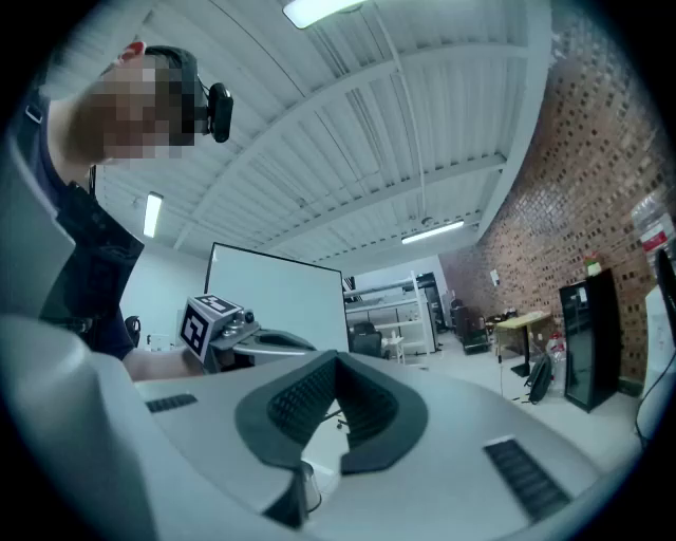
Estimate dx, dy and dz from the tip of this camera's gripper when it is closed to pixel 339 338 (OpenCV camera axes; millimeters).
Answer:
(39, 613, 1275)

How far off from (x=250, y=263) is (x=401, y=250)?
142.51 inches

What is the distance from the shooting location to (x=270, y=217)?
249.7 cm

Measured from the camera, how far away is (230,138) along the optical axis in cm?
118.7

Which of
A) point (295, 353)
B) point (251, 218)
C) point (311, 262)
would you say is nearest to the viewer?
point (295, 353)

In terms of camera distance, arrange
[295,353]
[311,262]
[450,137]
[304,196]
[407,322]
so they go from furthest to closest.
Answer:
[311,262] > [407,322] > [304,196] > [450,137] > [295,353]

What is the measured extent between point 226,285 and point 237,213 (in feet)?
6.380

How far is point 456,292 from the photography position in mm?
5691

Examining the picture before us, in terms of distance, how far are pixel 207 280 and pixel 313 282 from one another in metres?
0.819

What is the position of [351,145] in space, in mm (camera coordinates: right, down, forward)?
(167, -1329, 1498)

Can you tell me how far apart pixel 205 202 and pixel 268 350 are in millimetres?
2443

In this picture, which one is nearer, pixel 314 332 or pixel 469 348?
pixel 314 332

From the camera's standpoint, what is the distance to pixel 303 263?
138.2cm

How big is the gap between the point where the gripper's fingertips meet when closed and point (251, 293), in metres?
1.041

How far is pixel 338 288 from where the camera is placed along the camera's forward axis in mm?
1589

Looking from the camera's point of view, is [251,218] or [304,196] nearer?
[304,196]

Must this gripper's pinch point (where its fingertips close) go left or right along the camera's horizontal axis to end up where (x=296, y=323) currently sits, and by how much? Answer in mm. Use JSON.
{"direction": "left", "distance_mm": 292}

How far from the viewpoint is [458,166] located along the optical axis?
5.366 ft

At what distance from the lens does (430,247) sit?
3.494m

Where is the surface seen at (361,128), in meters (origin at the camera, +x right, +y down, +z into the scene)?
(0.263, -1.408, 1.313)

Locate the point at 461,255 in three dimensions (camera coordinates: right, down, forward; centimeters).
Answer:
(408.7, -35.9, 441.1)

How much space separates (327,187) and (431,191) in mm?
1662

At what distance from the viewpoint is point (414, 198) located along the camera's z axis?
2.349m

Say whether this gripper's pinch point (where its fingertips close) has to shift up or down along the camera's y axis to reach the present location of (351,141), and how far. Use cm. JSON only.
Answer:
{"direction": "up", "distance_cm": 140.0}

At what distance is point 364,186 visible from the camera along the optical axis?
2100 millimetres

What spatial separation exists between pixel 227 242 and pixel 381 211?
3.179m

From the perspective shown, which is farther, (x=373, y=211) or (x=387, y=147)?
(x=373, y=211)
